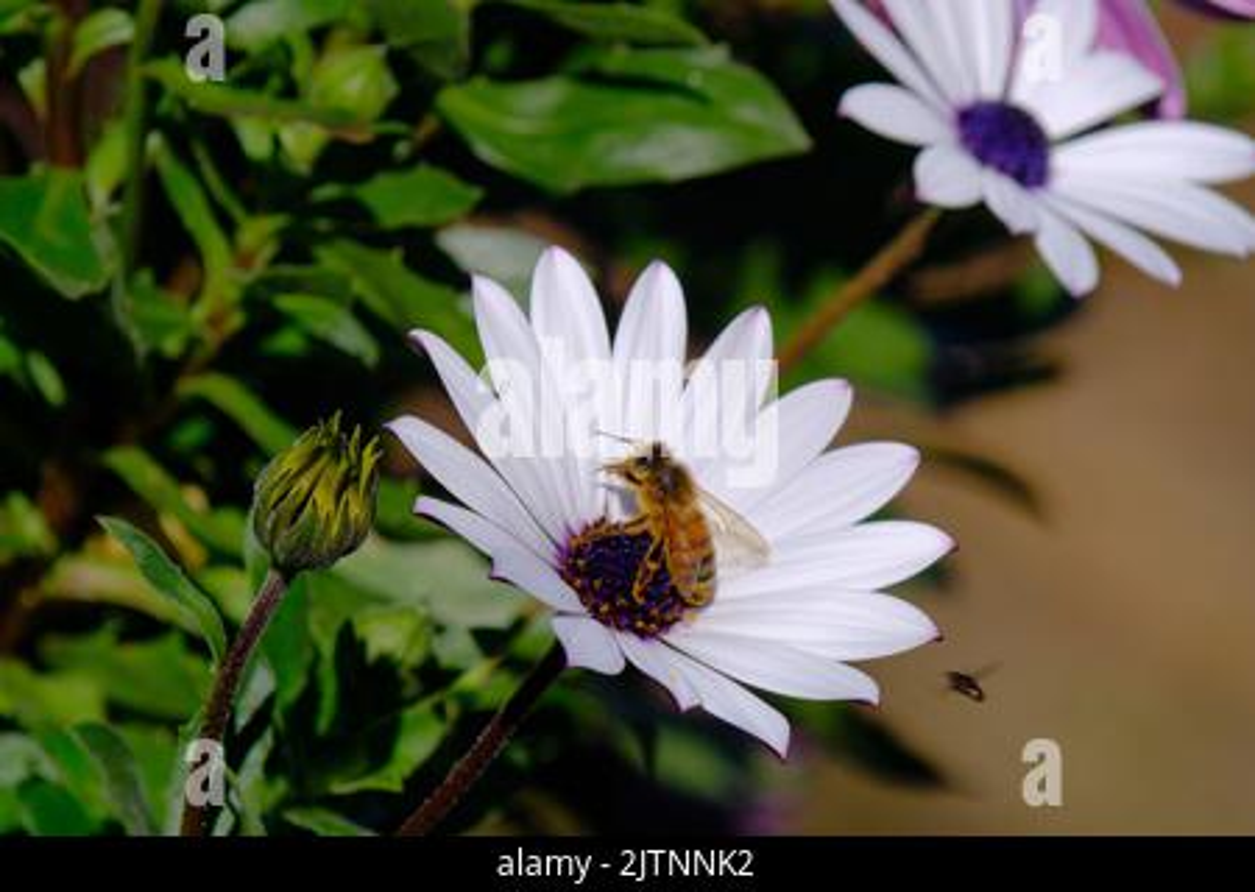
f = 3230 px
Input: Checking: how far is the white daisy flower at (759, 489) from my camera right now?
(1) 57.3 cm (2) 27.8 cm
Output: 2
Input: Which is more close to camera, the green leaf at (626, 121) or the thin hairy stem at (486, 745)?
(1) the green leaf (2) the thin hairy stem
Output: 2
Input: The flower stem at (232, 684) — depth?
(1) 45.0 cm (2) 24.5 cm
Output: 2
